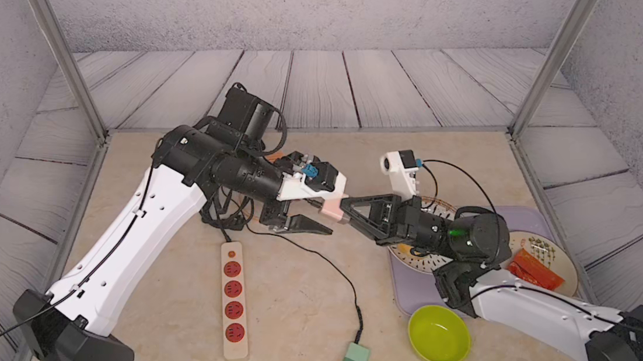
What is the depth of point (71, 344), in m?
0.40
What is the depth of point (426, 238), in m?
0.64
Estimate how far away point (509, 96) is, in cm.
118.6
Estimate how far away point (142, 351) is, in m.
0.85
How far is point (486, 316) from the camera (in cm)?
60.8
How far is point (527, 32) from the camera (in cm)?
104.4
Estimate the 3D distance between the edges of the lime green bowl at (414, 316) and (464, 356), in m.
0.12
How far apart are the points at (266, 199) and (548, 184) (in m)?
0.89
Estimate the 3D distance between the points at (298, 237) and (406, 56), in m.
0.52
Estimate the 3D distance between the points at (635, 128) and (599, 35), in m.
0.23
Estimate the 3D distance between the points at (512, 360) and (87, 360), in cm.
77.5
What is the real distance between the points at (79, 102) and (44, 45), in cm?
17.9
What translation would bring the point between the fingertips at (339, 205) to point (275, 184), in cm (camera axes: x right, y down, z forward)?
-9.3, -3.2, -5.2
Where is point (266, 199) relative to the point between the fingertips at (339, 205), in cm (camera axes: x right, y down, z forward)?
-10.4, -1.2, -4.6
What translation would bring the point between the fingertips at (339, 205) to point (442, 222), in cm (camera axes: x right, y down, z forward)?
15.5, 2.7, 1.6
